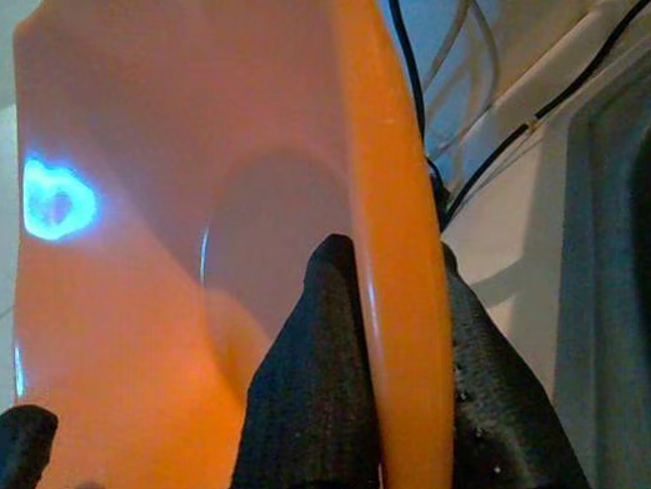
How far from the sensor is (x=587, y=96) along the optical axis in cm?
32.0

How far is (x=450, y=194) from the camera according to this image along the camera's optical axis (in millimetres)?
441

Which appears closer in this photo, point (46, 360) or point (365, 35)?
point (365, 35)

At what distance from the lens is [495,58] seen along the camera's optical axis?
390mm

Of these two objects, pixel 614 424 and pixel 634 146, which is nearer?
pixel 614 424

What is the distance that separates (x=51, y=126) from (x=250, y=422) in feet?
0.605

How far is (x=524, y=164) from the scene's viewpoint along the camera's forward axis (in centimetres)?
34.0

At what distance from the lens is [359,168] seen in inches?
2.48

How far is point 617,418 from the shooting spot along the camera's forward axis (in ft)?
0.496

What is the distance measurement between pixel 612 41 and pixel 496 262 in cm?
19.5

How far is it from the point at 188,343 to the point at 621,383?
0.151 metres

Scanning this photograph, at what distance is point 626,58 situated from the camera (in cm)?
30.5

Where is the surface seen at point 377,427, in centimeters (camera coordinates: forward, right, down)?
(6.1, 0.6, 2.2)

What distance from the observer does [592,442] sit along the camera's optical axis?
15.1 centimetres

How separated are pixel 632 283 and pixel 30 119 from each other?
0.821 ft

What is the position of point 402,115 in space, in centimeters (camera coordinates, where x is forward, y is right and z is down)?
(6.4, 1.0, -1.7)

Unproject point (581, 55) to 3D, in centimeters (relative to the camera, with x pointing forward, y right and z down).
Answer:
(35.3, 19.1, -14.1)

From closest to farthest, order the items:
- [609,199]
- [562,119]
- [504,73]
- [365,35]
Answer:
1. [365,35]
2. [609,199]
3. [562,119]
4. [504,73]

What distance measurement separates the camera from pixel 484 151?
0.414 metres

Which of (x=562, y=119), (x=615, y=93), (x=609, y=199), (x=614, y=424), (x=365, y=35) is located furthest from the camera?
(x=562, y=119)

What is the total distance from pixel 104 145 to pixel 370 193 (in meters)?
0.166

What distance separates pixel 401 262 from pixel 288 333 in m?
0.020

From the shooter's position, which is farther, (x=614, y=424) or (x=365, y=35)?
(x=614, y=424)
